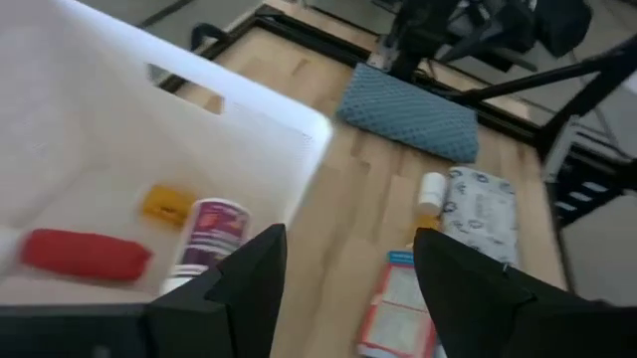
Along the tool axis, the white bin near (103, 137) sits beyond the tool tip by 272 millimetres.
